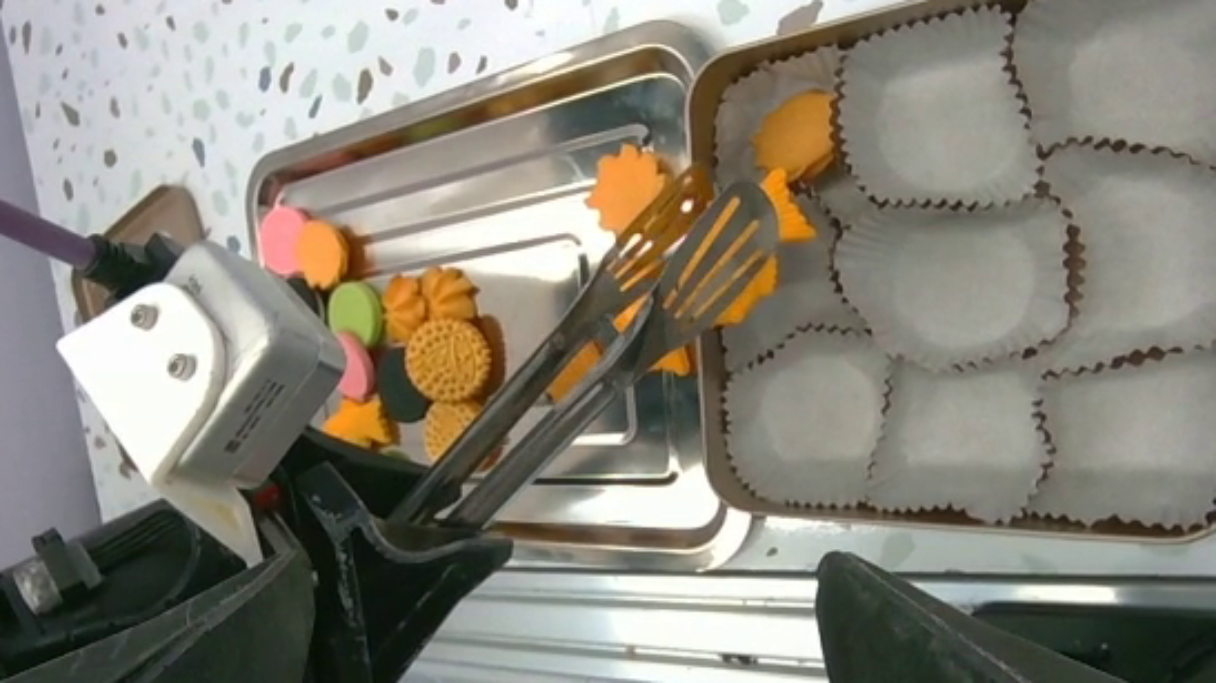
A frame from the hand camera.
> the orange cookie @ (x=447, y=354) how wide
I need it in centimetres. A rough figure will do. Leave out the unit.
5
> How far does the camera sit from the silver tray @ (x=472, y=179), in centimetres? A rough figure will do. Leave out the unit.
48
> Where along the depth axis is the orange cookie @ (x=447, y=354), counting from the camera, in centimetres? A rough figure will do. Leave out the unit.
49
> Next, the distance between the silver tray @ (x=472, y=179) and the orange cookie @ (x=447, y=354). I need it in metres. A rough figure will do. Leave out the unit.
0.10
